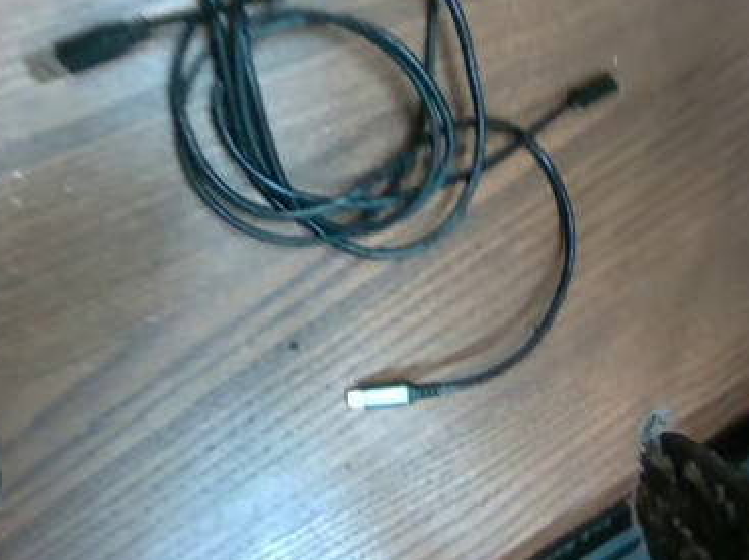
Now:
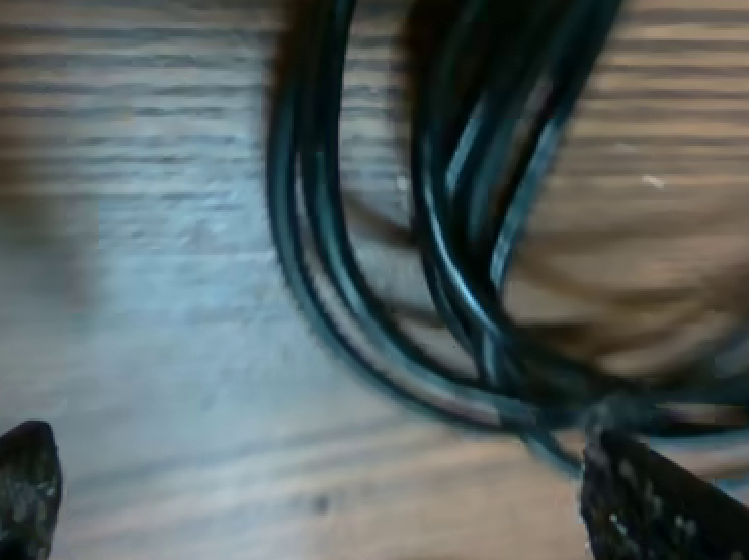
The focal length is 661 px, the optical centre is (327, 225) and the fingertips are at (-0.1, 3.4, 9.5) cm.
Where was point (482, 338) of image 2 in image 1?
[291, 202]
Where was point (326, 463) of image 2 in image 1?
[282, 315]
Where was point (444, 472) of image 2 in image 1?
[342, 305]
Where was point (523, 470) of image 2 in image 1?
[378, 289]
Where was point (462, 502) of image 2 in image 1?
[366, 323]
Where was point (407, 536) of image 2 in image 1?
[352, 358]
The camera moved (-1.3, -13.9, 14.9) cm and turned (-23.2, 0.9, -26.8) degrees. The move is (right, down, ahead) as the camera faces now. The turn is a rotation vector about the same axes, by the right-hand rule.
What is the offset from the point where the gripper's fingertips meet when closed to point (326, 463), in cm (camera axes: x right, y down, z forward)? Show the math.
Match in image 1: (282, 315)
Lens distortion: small
Corrected for the turn = (282, 315) rotated by (23.2, -0.9, 26.8) degrees = (297, 18)
Parallax in y = 18 − 463 = -445 px
Pixels from centre = 18 − 225 = -207 px
Depth = (focal length × move down − pixels from centre × move ahead) / parallax = (661 × (-13.9) − (-207) × 14.9) / (-445) = (-9187.9 − (-3084.3)) / (-445) = -6103.6 / (-445) = 13.7 cm
Right of the camera = (x − centre x) × depth / focal length = (326 − 327) × 13.7 / 661 = 0.0 cm
Down from the camera = (y − centre y) × depth / focal length = (463 − 225) × 13.7 / 661 = 4.9 cm
Offset = (right, down, depth) − fingertips = (0.0, 4.9, 13.7) − (-0.1, 3.4, 9.5) = (0.1, 1.5, 4.2) cm
Between the fingers? no
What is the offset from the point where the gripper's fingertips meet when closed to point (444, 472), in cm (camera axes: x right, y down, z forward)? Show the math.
Match in image 1: (342, 305)
Lens distortion: small
Corrected for the turn = (342, 305) rotated by (23.2, -0.9, 26.8) degrees = (357, 38)
Parallax in y = 38 − 472 = -434 px
Pixels from centre = 38 − 225 = -187 px
Depth = (focal length × move down − pixels from centre × move ahead) / parallax = (661 × (-13.9) − (-187) × 14.9) / (-434) = (-9187.9 − (-2786.3)) / (-434) = -6401.6 / (-434) = 14.8 cm
Right of the camera = (x − centre x) × depth / focal length = (444 − 327) × 14.8 / 661 = 2.6 cm
Down from the camera = (y − centre y) × depth / focal length = (472 − 225) × 14.8 / 661 = 5.5 cm
Offset = (right, down, depth) − fingertips = (2.6, 5.5, 14.8) − (-0.1, 3.4, 9.5) = (2.7, 2.1, 5.3) cm
Between the fingers? no
